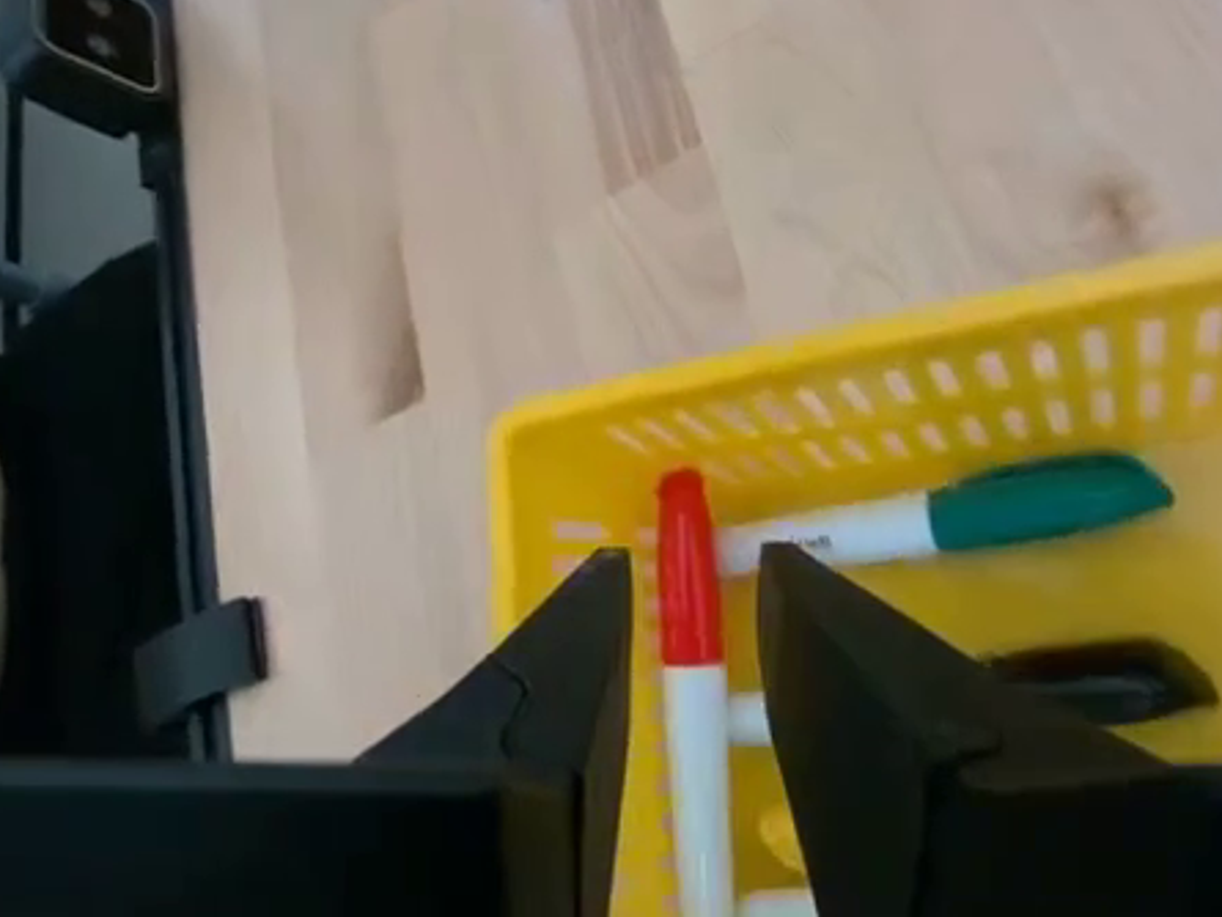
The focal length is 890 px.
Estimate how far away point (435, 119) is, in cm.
26.0
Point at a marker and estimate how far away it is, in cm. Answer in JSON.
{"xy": [696, 693], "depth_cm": 15.7}
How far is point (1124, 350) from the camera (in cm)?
12.4
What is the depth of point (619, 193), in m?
0.22
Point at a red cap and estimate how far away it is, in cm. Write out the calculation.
Location: (690, 616)
Edge pixels: (684, 470), (692, 662)
Apparent size = sqrt((692 - 684)^2 + (662 - 470)^2) = 192 px
Real size: about 3.5 cm
Distance = focal length * real size / apparent size = 890 * 3.5 / 192 = 16.2 cm
